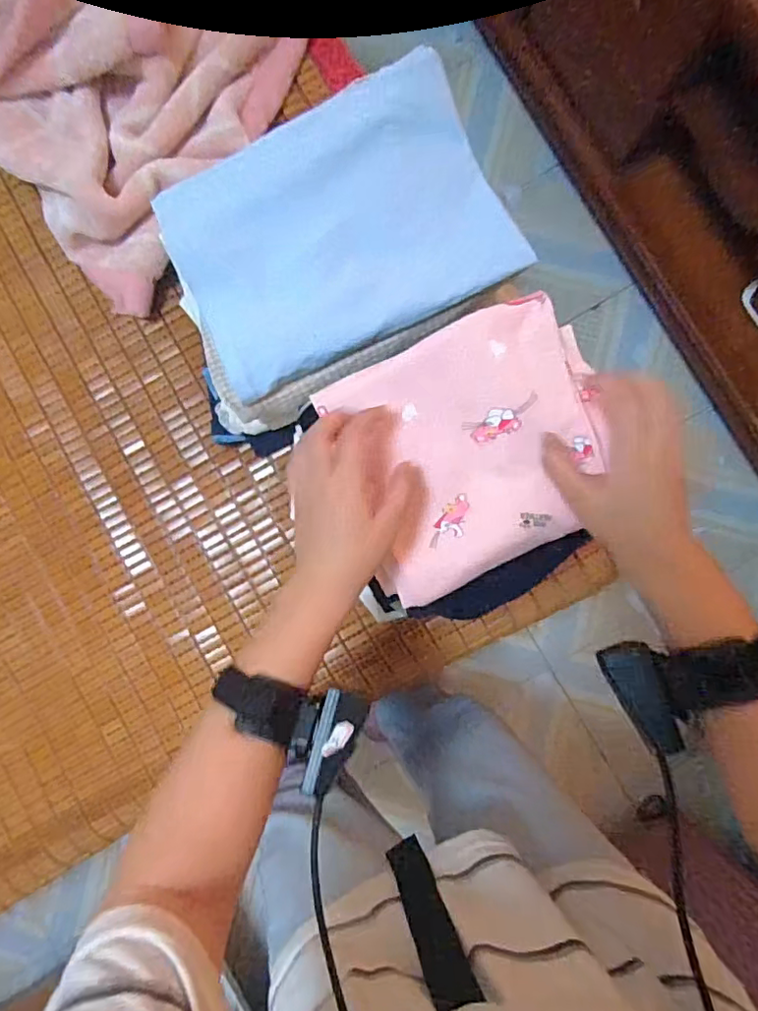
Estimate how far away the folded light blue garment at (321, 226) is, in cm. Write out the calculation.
Edges: (190, 301), (477, 160)
Actual size: about 31.7 cm
Apparent size = sqrt((477 - 190)^2 + (301 - 160)^2) = 320 px
Focal length: about 570 px
Distance = focal length * actual size / apparent size = 570 * 31.7 / 320 = 56.5 cm
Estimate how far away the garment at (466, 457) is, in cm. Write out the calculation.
Edges: (378, 579), (604, 465)
Actual size: about 20.3 cm
Apparent size = sqrt((604 - 378)^2 + (579 - 465)^2) = 253 px
Distance = focal length * actual size / apparent size = 570 * 20.3 / 253 = 45.7 cm
